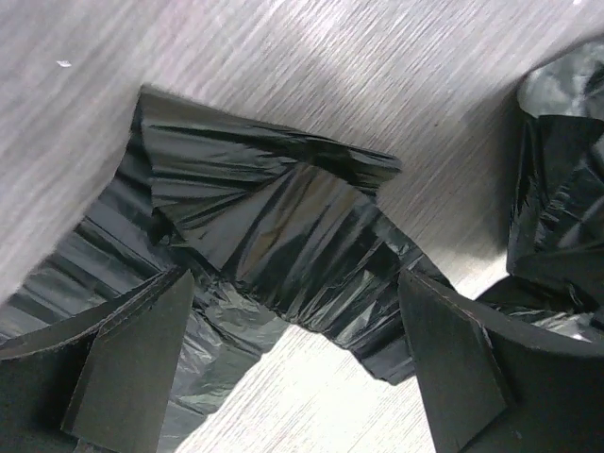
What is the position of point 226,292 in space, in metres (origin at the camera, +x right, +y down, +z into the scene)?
(-0.035, 0.029, 0.170)

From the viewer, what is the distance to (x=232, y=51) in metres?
0.141

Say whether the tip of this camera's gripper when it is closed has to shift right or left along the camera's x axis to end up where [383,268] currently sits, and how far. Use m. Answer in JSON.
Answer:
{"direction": "right", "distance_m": 0.037}

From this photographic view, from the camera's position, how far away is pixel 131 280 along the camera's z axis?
0.517 feet

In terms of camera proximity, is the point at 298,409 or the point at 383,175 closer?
the point at 383,175

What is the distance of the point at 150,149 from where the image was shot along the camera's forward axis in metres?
0.139

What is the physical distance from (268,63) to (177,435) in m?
0.192

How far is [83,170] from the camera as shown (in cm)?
13.5

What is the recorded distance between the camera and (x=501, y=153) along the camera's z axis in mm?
220

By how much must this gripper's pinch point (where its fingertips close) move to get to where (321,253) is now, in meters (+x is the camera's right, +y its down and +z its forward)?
(0.011, -0.008, 0.001)

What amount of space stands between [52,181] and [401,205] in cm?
16.1

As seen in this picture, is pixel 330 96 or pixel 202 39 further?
pixel 330 96

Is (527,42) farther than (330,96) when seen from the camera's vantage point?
Yes

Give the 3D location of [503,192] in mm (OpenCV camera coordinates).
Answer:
(127, -23, 233)

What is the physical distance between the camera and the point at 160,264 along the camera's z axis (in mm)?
160

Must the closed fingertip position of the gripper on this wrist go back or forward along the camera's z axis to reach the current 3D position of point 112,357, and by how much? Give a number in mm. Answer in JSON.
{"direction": "back", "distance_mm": 65}

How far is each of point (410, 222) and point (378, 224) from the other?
6.3cm

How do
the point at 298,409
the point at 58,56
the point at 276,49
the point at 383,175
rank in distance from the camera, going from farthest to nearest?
the point at 298,409 > the point at 383,175 > the point at 276,49 > the point at 58,56

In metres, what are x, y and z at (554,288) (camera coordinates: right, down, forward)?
(0.097, 0.023, 0.141)

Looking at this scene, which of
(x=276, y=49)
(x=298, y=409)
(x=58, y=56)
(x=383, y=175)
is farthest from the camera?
(x=298, y=409)

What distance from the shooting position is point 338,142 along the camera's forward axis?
6.72 inches

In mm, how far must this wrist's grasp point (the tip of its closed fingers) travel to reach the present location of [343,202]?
36

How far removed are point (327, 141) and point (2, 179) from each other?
0.124 m

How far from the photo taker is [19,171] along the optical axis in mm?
127

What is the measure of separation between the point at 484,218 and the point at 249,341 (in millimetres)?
163

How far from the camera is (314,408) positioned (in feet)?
0.775

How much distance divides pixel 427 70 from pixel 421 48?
11mm
